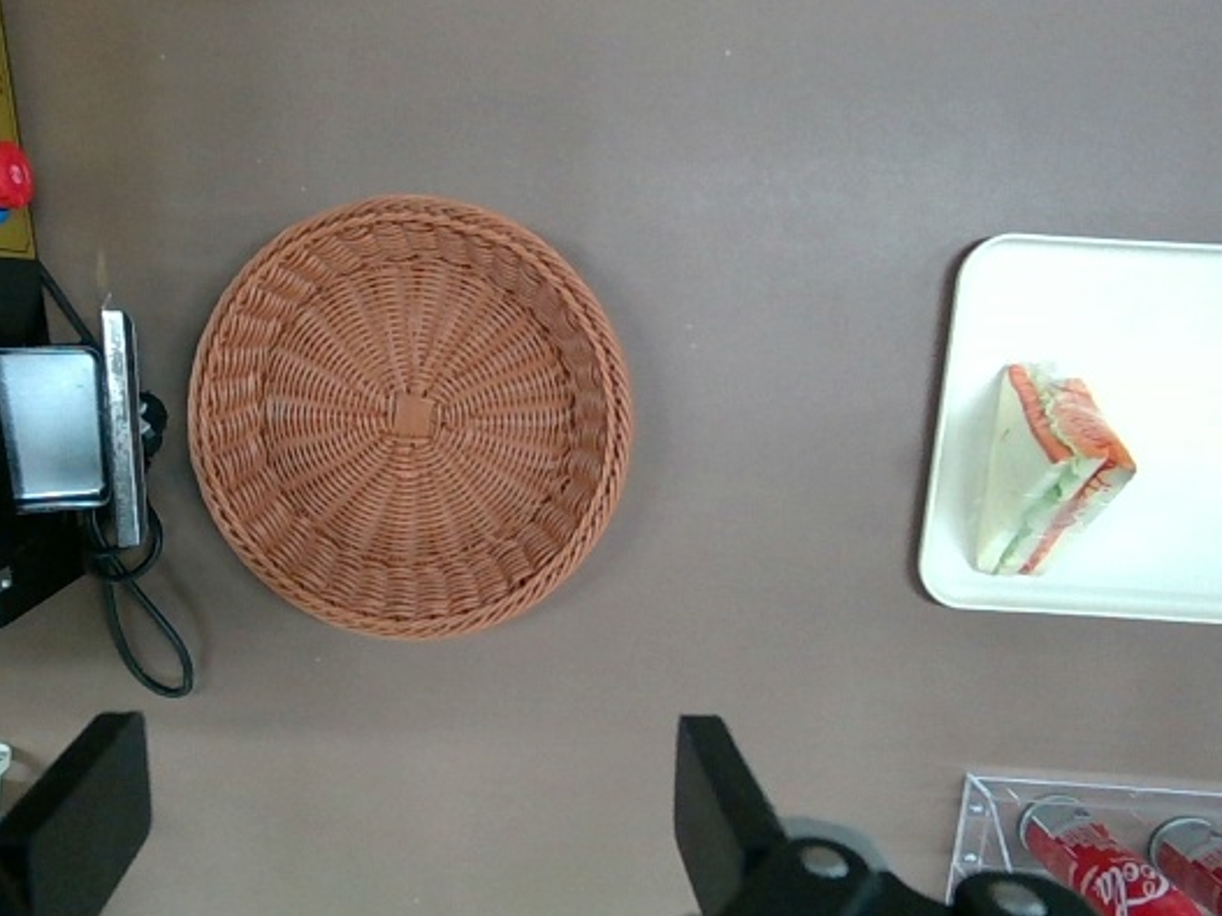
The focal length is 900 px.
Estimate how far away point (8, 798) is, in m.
0.703
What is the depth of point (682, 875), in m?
0.697
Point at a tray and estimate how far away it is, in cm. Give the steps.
Location: (1130, 314)
Edge pixels: (1068, 612), (1088, 239)
Apparent size = √((1088 - 1068)² + (612 - 239)²) = 374 px
True size ≈ 26.4 cm
Distance = focal length × true size / apparent size = 900 × 26.4 / 374 = 63.5 cm
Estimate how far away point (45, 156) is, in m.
0.622
